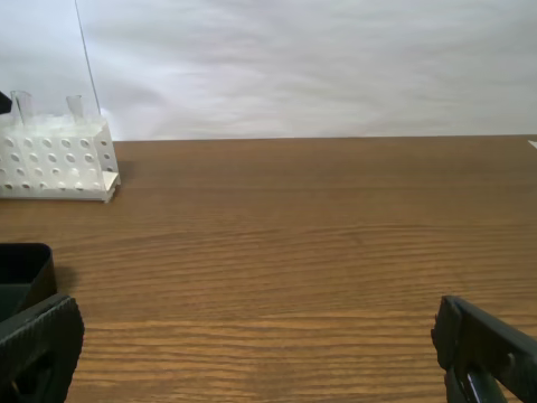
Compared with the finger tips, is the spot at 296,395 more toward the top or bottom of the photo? bottom
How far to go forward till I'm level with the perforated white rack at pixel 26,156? 331 millimeters
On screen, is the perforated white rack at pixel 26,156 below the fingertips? no
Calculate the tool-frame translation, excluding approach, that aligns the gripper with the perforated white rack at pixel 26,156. left by 280 millimeters and down by 80 millimeters
